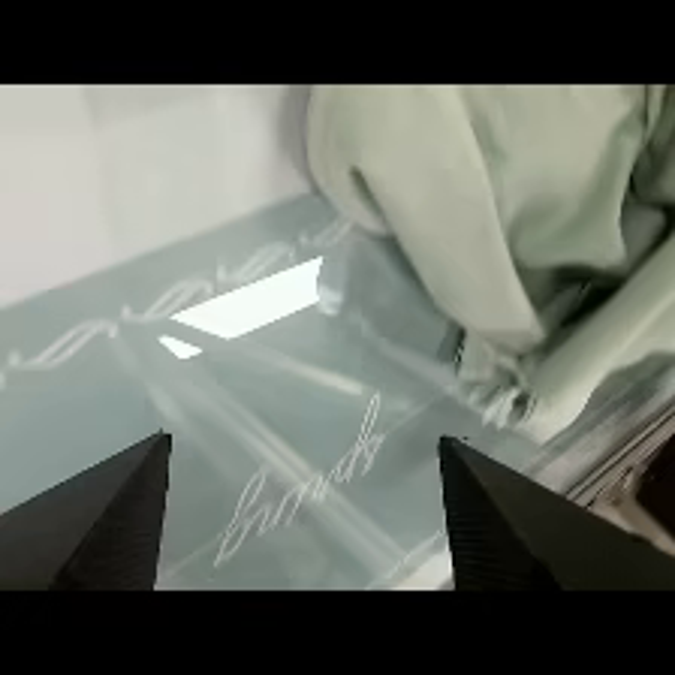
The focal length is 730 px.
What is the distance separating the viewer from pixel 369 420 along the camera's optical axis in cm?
33.2

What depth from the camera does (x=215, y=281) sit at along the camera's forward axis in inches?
9.47

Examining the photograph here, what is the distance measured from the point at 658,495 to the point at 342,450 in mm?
372

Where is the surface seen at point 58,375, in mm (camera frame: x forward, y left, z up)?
(215, 76, -8)

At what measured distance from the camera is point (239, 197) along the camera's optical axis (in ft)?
0.77

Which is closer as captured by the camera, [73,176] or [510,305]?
[73,176]

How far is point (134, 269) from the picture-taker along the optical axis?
0.22m

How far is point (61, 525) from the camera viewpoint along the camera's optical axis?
0.08 meters

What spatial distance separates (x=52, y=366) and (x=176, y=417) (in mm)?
53

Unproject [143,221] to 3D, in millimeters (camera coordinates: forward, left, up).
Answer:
(214, 50, 38)

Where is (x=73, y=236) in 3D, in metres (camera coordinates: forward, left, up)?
(0.201, 0.067, 0.031)

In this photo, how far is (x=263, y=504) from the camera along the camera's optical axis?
1.002 feet

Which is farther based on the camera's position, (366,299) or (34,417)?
(366,299)

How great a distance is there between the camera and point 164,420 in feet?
0.82

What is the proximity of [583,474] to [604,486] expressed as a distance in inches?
1.01

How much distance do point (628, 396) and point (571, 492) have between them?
0.08 metres

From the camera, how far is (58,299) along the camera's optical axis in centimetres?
20.6

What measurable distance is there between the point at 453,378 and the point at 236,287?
0.16 meters

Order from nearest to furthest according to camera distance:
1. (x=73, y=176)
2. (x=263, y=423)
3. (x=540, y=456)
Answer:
(x=73, y=176), (x=263, y=423), (x=540, y=456)

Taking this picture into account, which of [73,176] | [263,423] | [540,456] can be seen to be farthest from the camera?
[540,456]

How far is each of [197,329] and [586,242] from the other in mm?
176

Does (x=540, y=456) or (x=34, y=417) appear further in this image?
(x=540, y=456)

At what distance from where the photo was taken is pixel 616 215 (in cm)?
30.5
